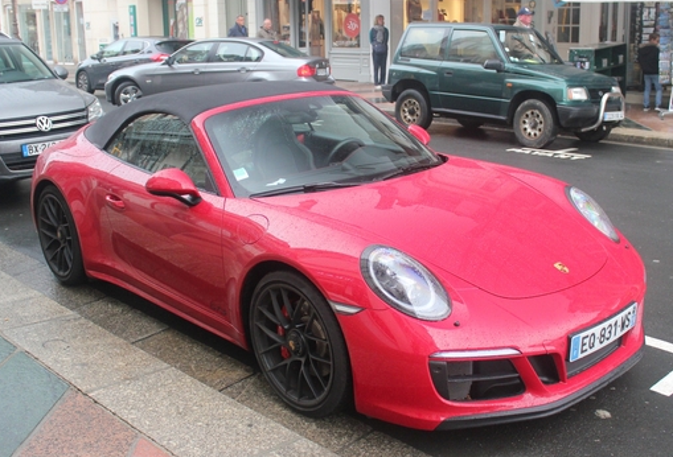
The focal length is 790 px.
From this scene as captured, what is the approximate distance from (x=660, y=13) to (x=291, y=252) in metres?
13.8

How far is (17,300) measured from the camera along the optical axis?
16.2 feet

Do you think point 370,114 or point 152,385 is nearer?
point 152,385

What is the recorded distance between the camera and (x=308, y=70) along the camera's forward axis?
587 inches

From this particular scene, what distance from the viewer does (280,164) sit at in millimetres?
4115

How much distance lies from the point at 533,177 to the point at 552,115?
6.94 meters

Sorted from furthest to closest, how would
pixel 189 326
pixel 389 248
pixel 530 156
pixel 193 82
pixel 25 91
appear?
1. pixel 193 82
2. pixel 530 156
3. pixel 25 91
4. pixel 189 326
5. pixel 389 248

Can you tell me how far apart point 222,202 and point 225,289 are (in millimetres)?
424

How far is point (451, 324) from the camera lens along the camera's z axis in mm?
3035

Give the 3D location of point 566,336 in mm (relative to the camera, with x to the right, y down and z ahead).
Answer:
(903, 423, 3102)

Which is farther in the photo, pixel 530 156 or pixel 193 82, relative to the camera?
pixel 193 82

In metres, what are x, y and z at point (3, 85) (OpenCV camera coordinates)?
(-3.54, -1.53, 8.49)

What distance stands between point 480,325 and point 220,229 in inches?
55.2

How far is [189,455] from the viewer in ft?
10.2

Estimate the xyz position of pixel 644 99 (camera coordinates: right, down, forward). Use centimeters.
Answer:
(586, -245, 1487)

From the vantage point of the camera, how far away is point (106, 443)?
3207mm

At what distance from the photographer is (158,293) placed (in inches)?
174

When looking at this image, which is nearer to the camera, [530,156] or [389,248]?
[389,248]

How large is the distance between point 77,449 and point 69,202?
2218mm

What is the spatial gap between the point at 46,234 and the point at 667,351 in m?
3.97

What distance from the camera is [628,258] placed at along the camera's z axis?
376 centimetres

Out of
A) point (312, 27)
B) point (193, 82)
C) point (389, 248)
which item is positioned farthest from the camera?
point (312, 27)

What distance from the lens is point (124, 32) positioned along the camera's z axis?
31.5m
